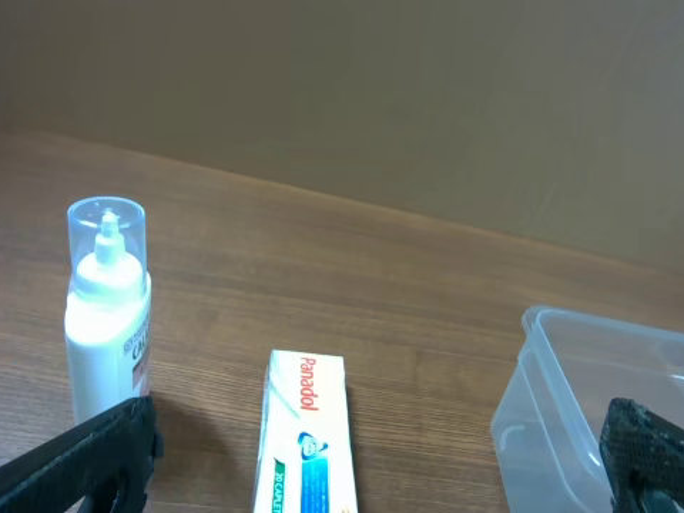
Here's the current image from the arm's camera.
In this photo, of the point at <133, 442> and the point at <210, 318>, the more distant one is the point at <210, 318>.
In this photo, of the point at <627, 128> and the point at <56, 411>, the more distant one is the point at <627, 128>.
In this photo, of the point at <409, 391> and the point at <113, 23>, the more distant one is the point at <113, 23>.
